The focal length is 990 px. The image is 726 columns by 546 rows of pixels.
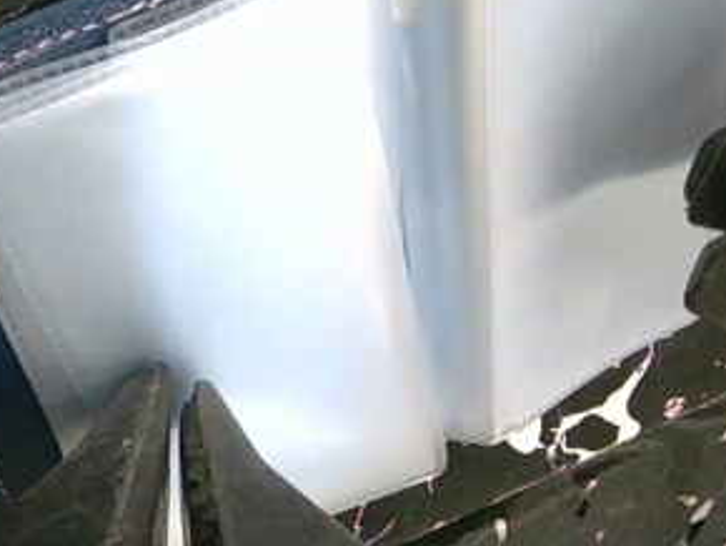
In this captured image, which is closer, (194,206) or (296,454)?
(194,206)

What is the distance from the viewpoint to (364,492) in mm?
178

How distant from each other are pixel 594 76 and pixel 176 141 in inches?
2.66

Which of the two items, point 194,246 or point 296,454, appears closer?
point 194,246

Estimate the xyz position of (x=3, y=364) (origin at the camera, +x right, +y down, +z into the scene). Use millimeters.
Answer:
(-48, 12, 127)

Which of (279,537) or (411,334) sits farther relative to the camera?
(411,334)

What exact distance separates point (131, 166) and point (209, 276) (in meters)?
0.021

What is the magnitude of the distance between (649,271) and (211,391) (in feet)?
0.302

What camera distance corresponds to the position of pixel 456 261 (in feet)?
0.524

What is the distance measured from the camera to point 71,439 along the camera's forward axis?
5.40 inches

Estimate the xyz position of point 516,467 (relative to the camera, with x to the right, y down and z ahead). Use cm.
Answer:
(3.2, 4.2, 22.0)

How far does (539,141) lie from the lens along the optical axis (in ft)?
0.513

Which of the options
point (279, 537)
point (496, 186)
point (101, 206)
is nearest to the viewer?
point (279, 537)

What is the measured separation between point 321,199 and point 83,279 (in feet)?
0.117

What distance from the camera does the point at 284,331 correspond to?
14.8 cm

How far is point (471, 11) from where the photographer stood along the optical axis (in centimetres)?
13.6

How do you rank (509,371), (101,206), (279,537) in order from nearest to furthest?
(279,537), (101,206), (509,371)

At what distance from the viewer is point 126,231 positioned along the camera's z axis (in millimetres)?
127

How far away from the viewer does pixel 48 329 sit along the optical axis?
5.03 inches

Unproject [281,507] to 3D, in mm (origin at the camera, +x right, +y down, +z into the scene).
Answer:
(-8, 22, 94)

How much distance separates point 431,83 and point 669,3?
1.67 inches

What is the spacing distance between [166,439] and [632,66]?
0.091 meters

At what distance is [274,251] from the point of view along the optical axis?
0.461 feet
